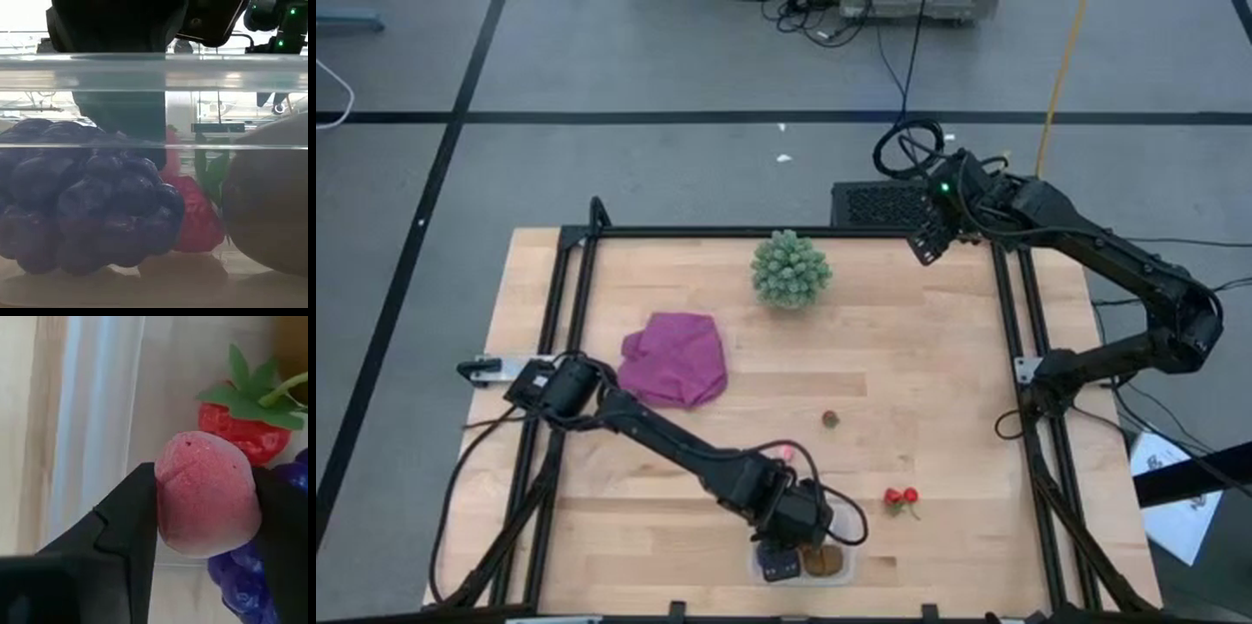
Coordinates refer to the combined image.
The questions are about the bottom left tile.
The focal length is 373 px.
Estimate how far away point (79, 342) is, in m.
0.127
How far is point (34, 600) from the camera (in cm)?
3.5
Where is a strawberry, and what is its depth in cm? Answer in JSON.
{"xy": [247, 429], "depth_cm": 11.4}
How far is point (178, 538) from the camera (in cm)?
9.1
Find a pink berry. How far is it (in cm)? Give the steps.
Pixel: (205, 492)
Opposite edges: (203, 432), (212, 555)
Size in the image = √((212 - 203)² + (555 - 432)²) = 123 px
True size ≈ 3.0 cm
Distance from the camera = focal length · true size / size in the image = 373 · 3.0 / 123 = 9.1 cm
